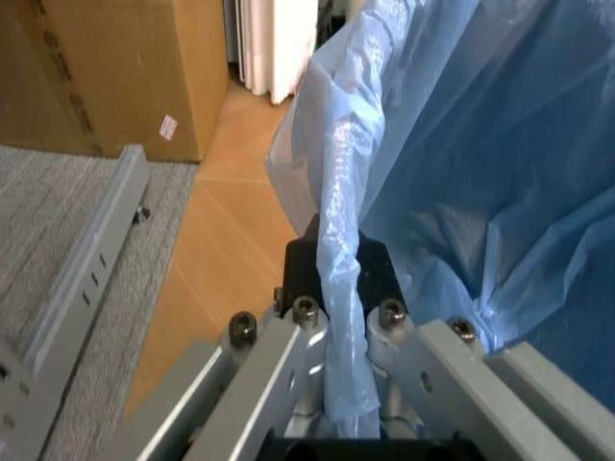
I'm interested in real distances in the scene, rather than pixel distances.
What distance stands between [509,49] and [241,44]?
86.9 centimetres

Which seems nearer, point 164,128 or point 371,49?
point 371,49

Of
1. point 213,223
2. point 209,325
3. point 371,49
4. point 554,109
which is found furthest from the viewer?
point 213,223

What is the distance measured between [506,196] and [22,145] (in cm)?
98.2

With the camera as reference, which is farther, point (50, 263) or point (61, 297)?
point (50, 263)

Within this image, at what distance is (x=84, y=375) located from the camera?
18.06 inches

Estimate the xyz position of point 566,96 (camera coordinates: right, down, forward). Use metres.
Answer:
(0.134, -0.051, 0.156)

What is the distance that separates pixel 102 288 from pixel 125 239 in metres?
0.127

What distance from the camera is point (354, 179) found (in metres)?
0.110

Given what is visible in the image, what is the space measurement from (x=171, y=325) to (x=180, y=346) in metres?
0.035

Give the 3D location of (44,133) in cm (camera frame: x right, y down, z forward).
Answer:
(-61.0, -17.0, 71.1)

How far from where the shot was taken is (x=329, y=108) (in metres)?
0.119

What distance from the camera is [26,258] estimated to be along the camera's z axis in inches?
22.30

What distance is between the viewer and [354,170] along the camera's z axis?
11.1cm

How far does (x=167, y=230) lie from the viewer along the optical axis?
24.82 inches

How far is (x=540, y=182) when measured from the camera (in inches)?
7.14

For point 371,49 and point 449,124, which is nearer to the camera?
point 371,49

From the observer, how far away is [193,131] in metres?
0.699

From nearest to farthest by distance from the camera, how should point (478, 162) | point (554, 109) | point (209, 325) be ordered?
point (554, 109) → point (478, 162) → point (209, 325)

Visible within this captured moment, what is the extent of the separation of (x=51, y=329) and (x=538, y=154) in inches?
21.20

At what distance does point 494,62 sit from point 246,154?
0.676 m

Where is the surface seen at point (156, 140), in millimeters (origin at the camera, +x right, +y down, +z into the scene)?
(-346, -156, 711)

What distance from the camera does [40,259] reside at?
1.859ft
